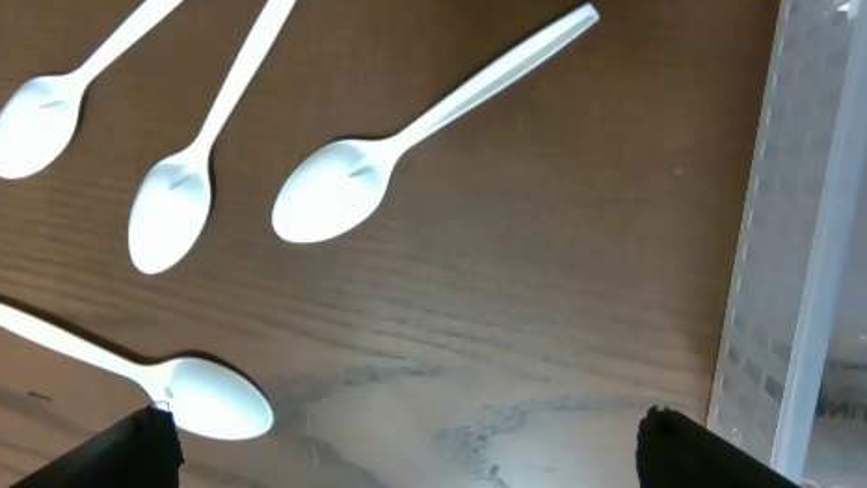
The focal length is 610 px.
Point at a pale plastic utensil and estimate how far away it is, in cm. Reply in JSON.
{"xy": [203, 392], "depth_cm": 29.1}
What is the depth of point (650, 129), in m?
0.25
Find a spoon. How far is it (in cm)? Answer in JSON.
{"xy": [332, 192], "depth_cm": 27.4}
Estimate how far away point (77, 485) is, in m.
0.07
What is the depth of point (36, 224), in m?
0.30
